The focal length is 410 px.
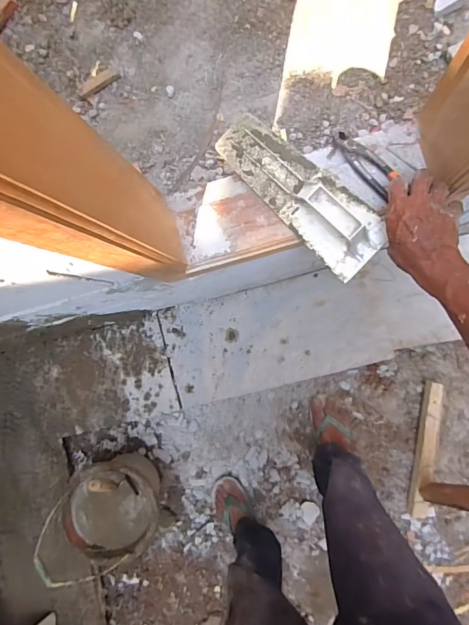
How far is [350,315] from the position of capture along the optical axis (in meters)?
1.163

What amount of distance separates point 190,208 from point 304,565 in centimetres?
121.6

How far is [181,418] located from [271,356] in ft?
1.181

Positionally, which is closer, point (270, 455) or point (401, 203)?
point (401, 203)

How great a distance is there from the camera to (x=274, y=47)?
125.8 cm

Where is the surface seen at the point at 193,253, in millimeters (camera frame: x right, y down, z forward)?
(-64, -95, 646)

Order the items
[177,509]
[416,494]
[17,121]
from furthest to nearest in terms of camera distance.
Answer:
[177,509]
[416,494]
[17,121]

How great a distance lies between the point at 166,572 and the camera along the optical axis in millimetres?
1363

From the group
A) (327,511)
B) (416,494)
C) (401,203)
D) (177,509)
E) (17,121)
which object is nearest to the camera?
(17,121)

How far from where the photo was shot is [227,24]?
1.288m

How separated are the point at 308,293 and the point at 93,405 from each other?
768 mm

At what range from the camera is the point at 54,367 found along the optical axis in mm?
1325

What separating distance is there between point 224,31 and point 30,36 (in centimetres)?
69.5

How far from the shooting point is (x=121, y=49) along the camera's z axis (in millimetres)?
1352

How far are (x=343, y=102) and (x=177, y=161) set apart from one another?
55.5cm

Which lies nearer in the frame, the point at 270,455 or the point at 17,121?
the point at 17,121

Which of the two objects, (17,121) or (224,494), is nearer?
(17,121)

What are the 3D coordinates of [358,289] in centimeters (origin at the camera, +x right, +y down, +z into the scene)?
(35.7, -6.6, 115.3)

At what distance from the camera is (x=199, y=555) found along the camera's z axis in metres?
1.348

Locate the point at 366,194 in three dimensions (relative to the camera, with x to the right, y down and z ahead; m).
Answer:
(0.201, -0.181, 0.608)

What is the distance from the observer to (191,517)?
4.449 feet

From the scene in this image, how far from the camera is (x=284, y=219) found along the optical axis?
2.039 feet

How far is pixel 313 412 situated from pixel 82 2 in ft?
5.179
